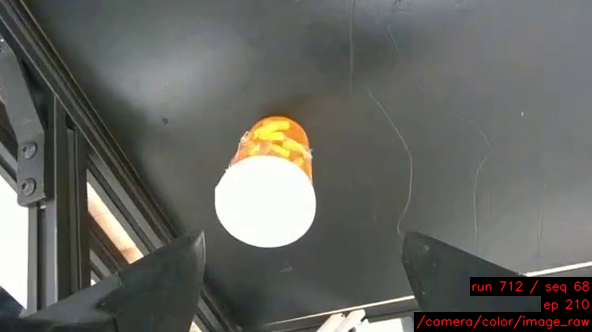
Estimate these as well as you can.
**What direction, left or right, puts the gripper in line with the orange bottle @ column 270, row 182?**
Left.

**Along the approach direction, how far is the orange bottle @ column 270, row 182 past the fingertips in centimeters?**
3.9 centimeters.

